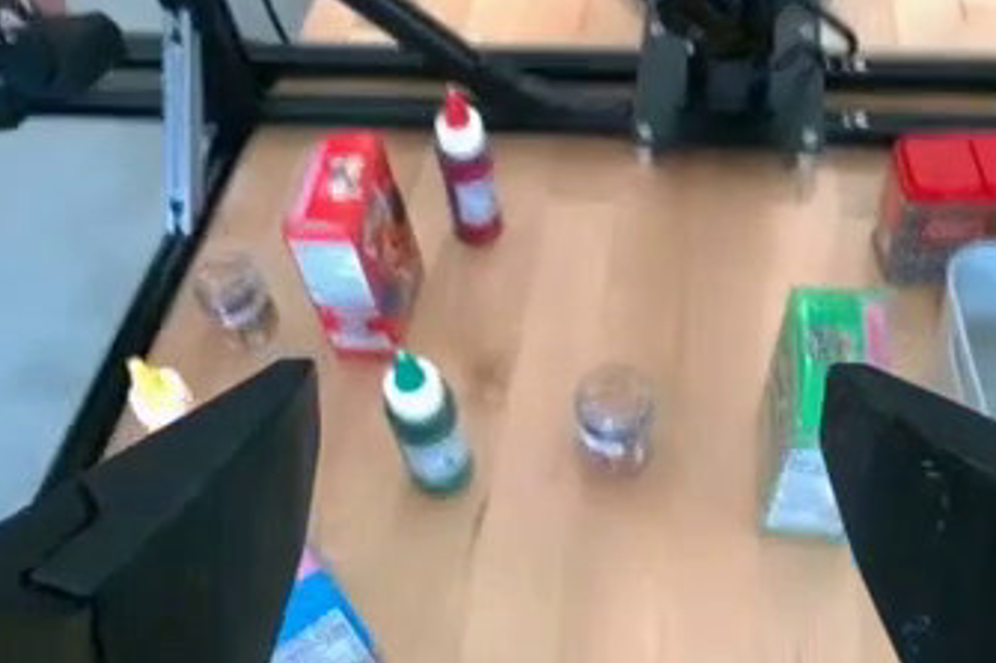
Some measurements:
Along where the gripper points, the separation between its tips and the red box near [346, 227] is 14.7 in.
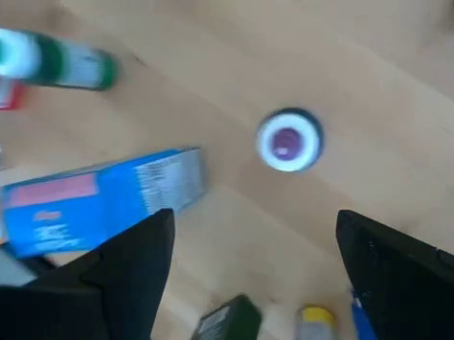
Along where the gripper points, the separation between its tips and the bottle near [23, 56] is 4.0 in.
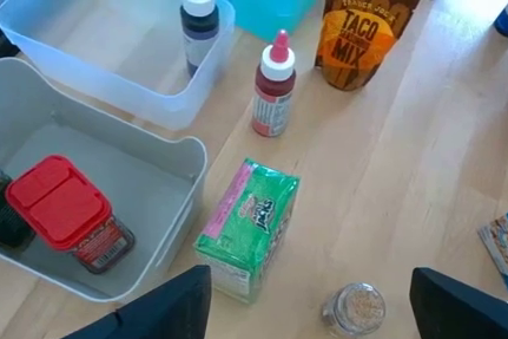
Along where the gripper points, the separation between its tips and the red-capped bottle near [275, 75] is 9.3 in.
